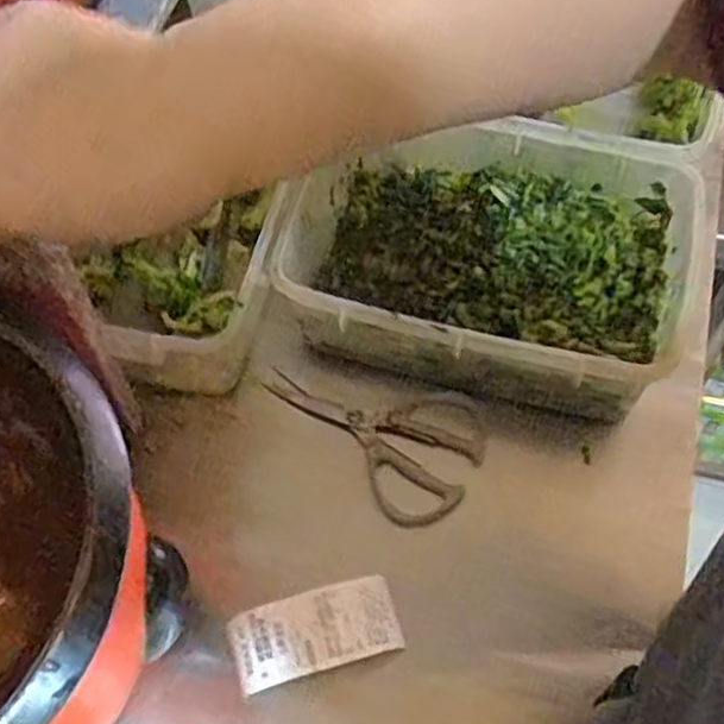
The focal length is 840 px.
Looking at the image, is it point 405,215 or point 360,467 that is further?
point 405,215

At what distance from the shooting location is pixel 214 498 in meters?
0.71

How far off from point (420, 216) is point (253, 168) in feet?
1.61

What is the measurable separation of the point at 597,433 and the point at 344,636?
0.27m

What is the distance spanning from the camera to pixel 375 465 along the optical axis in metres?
0.68

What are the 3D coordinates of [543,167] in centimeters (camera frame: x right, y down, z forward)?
(16.3, -17.4, 74.7)

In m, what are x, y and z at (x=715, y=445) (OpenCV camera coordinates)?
(0.610, 0.144, 1.420)

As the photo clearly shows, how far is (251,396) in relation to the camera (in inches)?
27.73

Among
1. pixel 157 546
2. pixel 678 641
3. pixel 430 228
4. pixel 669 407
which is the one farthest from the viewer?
pixel 430 228

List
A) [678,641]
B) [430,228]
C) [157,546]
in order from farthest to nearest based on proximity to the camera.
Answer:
1. [430,228]
2. [157,546]
3. [678,641]

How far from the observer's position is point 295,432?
705 mm

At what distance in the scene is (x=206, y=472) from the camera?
0.71 meters

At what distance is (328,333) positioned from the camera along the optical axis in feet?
2.23

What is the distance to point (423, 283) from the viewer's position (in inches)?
29.24

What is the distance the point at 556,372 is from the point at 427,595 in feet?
0.73

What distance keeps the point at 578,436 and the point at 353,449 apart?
7.39 inches

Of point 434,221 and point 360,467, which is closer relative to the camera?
point 360,467

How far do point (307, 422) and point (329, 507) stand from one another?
7.4cm

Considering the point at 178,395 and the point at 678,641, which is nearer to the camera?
the point at 678,641

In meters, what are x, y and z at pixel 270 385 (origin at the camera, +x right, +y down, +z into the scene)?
(-0.077, 0.021, 0.711)

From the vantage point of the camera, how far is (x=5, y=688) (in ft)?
1.31

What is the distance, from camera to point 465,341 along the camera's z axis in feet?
2.02

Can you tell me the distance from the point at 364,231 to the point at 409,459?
9.02 inches
